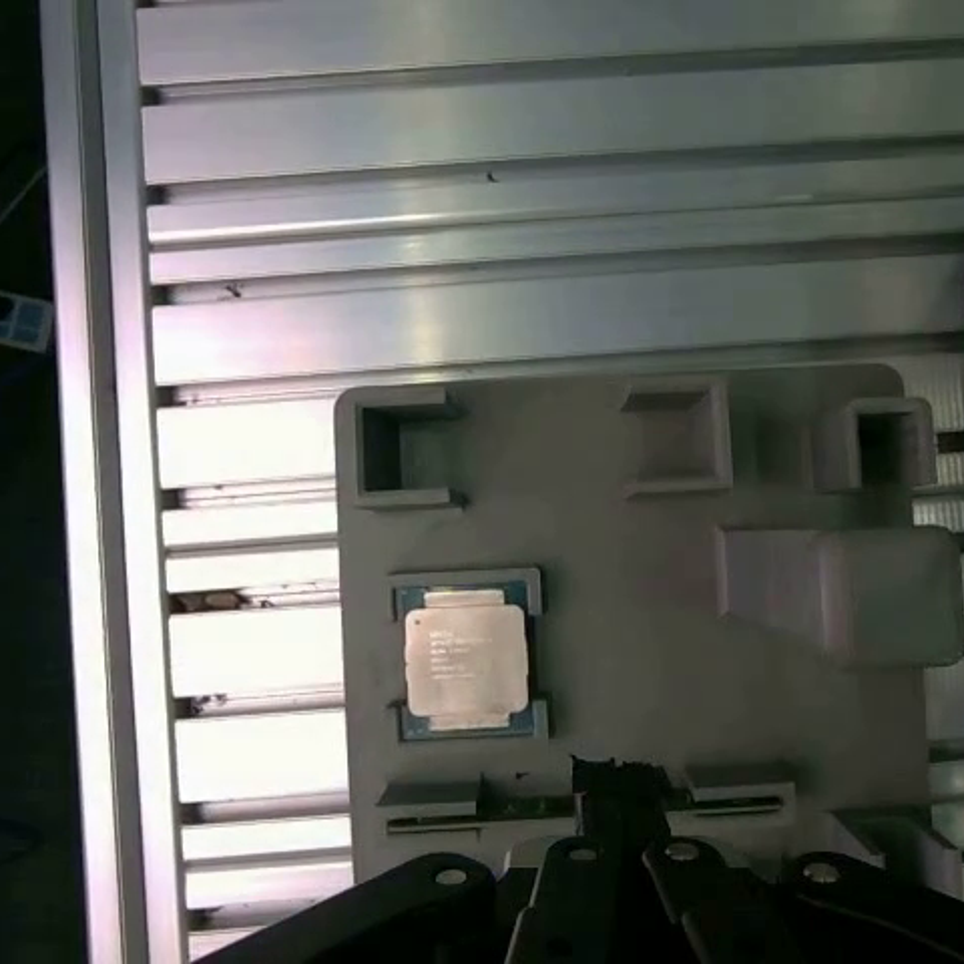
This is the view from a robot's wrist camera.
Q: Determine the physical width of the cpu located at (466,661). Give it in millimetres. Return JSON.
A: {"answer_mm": 44}
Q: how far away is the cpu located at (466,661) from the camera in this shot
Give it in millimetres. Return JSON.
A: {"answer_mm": 282}
